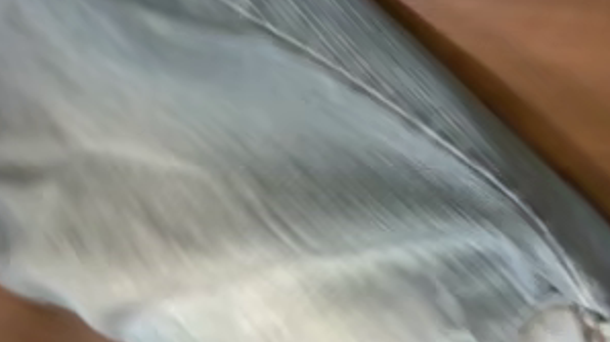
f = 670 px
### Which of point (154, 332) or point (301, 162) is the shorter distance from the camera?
Point (301, 162).

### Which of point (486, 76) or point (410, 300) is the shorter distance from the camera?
Point (486, 76).

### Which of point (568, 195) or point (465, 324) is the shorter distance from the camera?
Point (568, 195).

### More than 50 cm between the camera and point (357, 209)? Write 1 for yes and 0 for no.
0

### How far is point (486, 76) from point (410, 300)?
About 9.0 cm.

